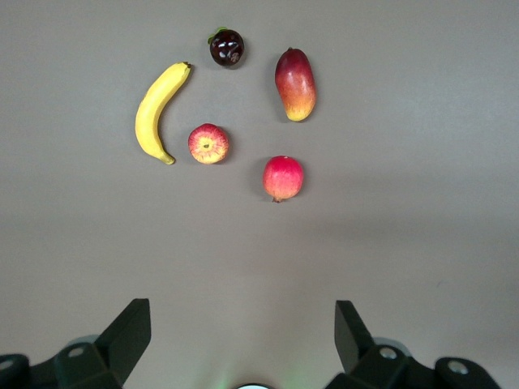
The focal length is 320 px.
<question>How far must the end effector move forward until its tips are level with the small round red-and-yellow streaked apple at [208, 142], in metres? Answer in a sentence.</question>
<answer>Looking down the gripper's axis, the fingertips are behind the small round red-and-yellow streaked apple at [208, 142] by 0.405 m.</answer>
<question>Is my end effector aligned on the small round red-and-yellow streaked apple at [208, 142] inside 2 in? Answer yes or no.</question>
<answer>No</answer>
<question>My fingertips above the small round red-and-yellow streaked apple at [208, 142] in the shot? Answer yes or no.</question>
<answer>No.</answer>
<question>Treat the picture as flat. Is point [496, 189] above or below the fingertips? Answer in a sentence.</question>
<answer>Point [496, 189] appears above the fingertips in the picture.</answer>
